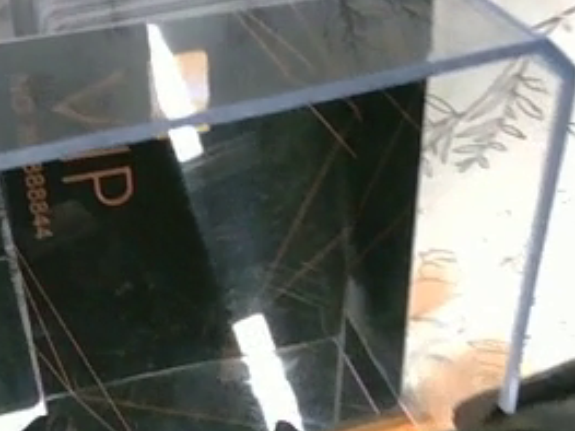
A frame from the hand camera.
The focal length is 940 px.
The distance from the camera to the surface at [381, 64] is 0.11 m.
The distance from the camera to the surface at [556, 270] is 0.23 m.
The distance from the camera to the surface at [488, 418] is 0.15 m.
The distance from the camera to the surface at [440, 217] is 0.21 m.
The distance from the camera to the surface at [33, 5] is 0.13 m.
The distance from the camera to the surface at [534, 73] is 0.19 m.
